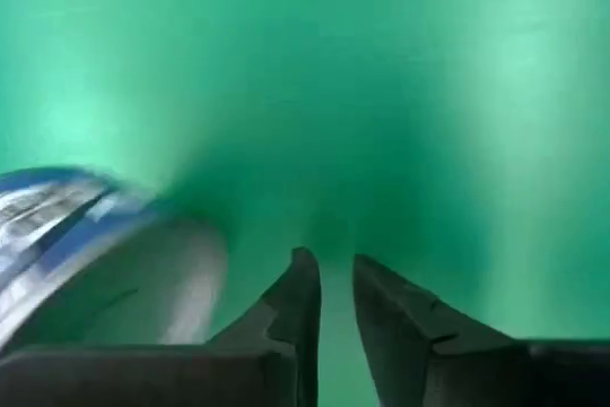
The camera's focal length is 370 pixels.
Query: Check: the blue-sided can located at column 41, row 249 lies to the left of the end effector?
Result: yes
